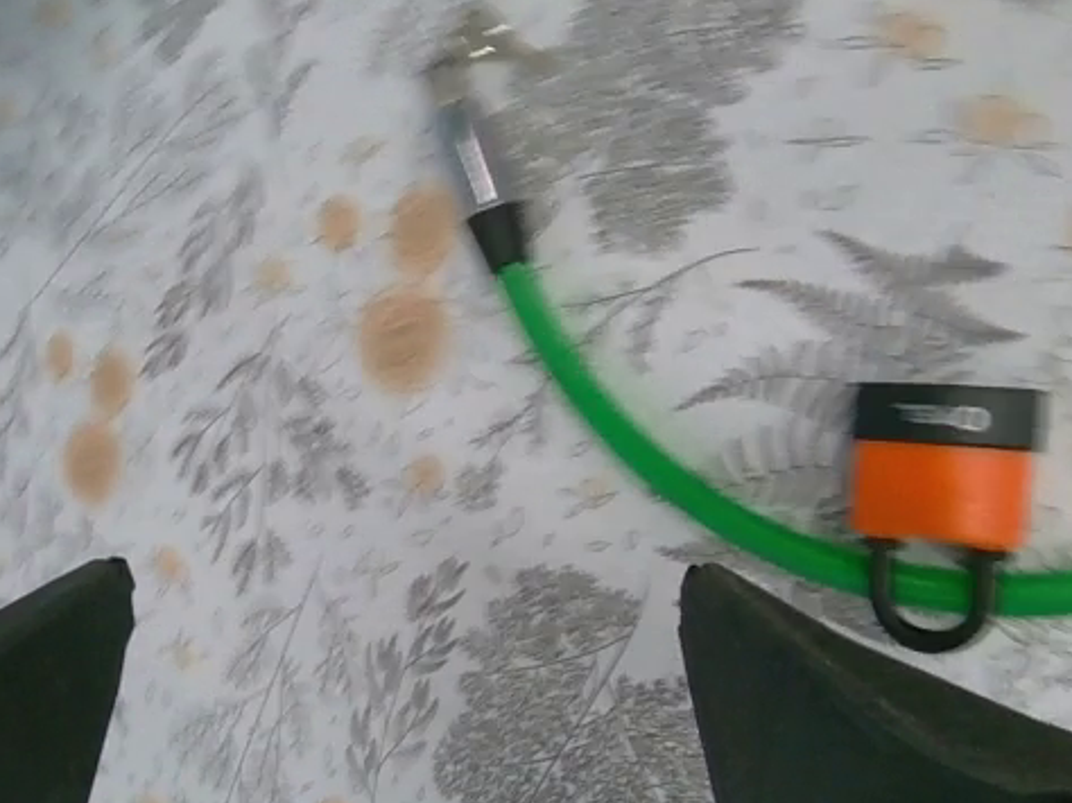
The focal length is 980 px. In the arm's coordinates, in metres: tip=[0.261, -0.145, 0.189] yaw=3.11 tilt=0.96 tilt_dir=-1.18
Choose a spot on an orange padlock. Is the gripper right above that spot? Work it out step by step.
Orange padlock: pixel (946, 433)
Where the gripper would land: (700, 502)
Offset right in the picture ≈ 0.068 m
Offset up in the picture ≈ 0.021 m
Picture right, in the arm's axes = (cos(yaw), sin(yaw)) = (cos(3.11), sin(3.11)) = (-1.000, 0.032)
Picture up, in the arm's axes = (-sin(yaw), cos(yaw)) = (-0.032, -1.000)
Move = offset right × picture right + offset up × picture up = 0.068 × (-1.000, 0.032) + 0.021 × (-0.032, -1.000) = (-0.069, -0.019) m
Target = tip + move = (0.261, -0.145) + (-0.069, -0.019) = (0.192, -0.164) m
Distance to move = √((-0.069)² + (-0.019)²) = 0.072 m
Lined up (within 0.02 m)? 0.072 ≥ 0.02, so no
